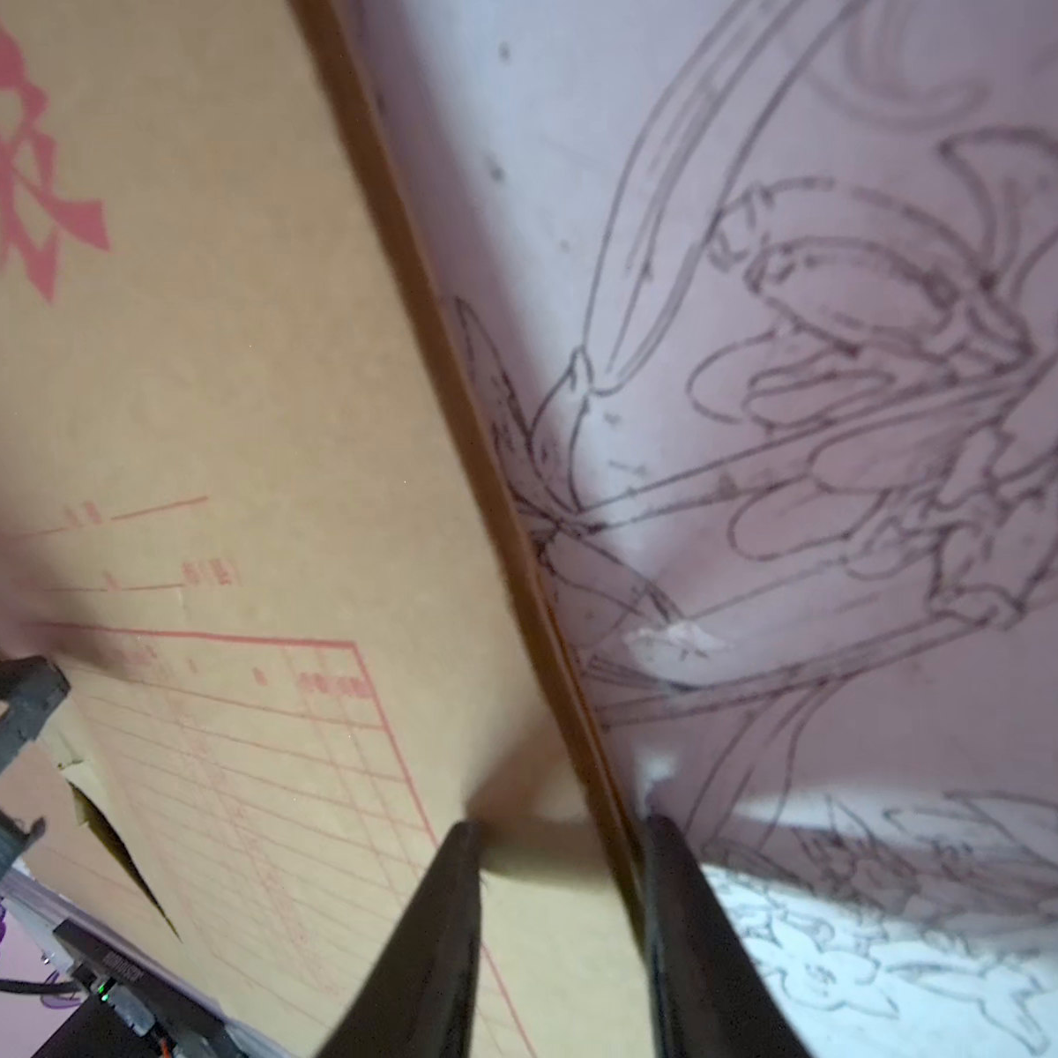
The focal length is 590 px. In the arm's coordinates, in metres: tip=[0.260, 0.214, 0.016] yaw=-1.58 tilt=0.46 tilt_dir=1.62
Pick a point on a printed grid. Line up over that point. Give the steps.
Printed grid: at (264, 777)
Going straight down, the gripper lands at: (565, 851)
Gap right in the image: about -0.077 m
Gap up in the image: about -0.025 m (measured parallel to the ground, though from here the point appears above the landing spot)
Image right, in the arm's axes = (cos(yaw), sin(yaw)) = (cos(-1.58), sin(-1.58)) = (-0.009, -1.000)
Image up, in the arm's axes = (-sin(yaw), cos(yaw)) = (1.000, -0.009)
Move = gap right * image right + gap up * image up = -0.077 * (-0.009, -1.000) + (-0.025) * (1.000, -0.009) = (-0.024, 0.077) m
New position = tip + move = (0.260, 0.214) + (-0.024, 0.077) = (0.236, 0.291) m
Length of the move = sqrt((-0.024)^2 + 0.077^2) = 0.081 m
Lined up before the move (within 0.02 m)? 0.081 >= 0.02, so no
